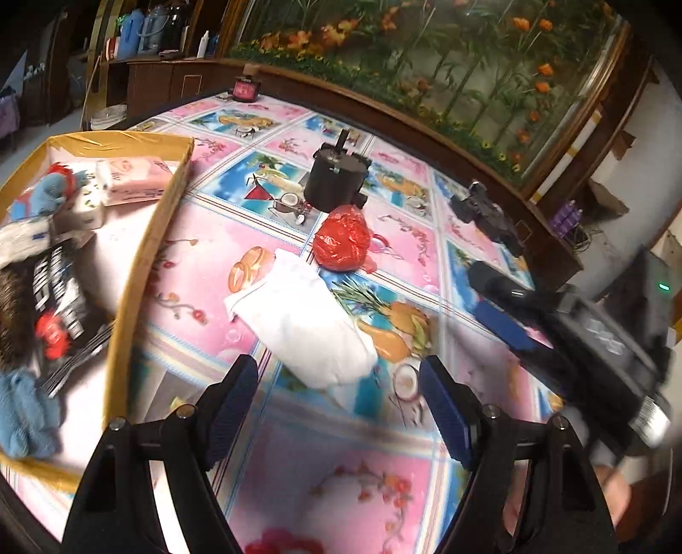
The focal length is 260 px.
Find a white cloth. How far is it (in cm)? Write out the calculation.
Pixel: (290, 308)
Opposite edges: (259, 281), (354, 381)
Apparent span = sqrt((354 - 259)**2 + (381 - 281)**2) = 138 px
Actual span ~ 10.0 cm
Depth = focal length * actual span / apparent span = 260 * 10.0 / 138 = 18.8 cm
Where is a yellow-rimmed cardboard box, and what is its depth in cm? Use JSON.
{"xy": [145, 147], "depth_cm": 20.1}
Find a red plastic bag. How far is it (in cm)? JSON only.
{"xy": [342, 239], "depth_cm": 21.2}
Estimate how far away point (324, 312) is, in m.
0.18
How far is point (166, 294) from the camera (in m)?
0.16
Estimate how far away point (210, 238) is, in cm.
20.4
